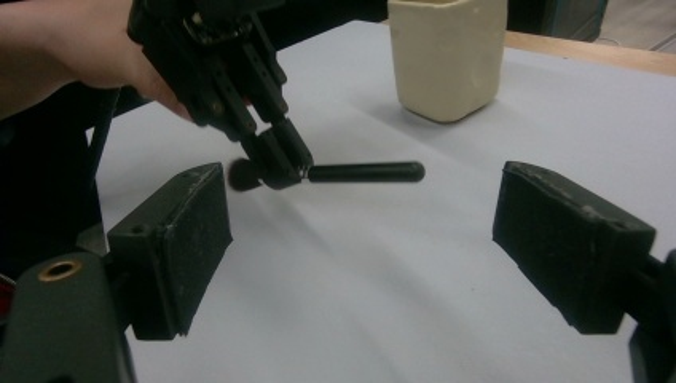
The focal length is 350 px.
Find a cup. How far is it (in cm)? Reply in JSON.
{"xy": [447, 32], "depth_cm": 27.4}
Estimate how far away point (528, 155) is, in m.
0.276
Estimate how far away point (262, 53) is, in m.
0.228
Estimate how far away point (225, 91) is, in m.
0.196
